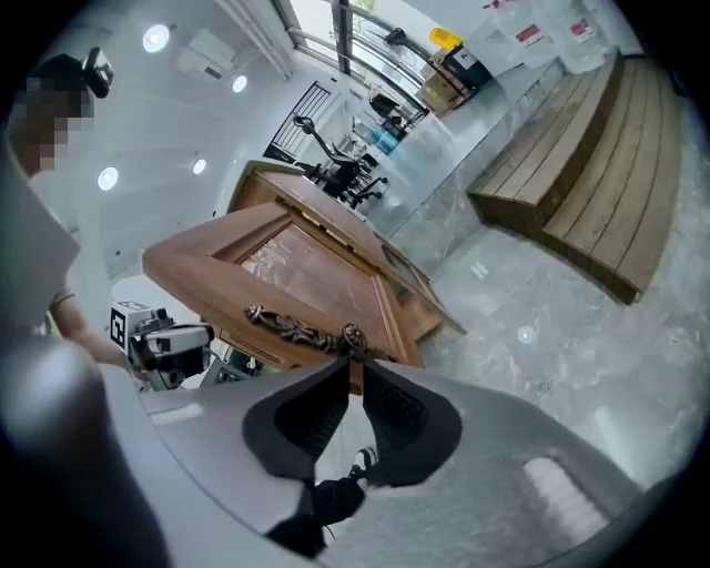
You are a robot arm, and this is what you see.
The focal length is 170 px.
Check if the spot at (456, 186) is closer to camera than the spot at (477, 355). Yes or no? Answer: no
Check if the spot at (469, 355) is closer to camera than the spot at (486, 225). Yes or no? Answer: yes
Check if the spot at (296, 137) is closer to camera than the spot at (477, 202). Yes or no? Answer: no
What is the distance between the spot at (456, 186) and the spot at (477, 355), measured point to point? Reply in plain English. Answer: My estimate is 25.3 inches.
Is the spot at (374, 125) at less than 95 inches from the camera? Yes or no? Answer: no
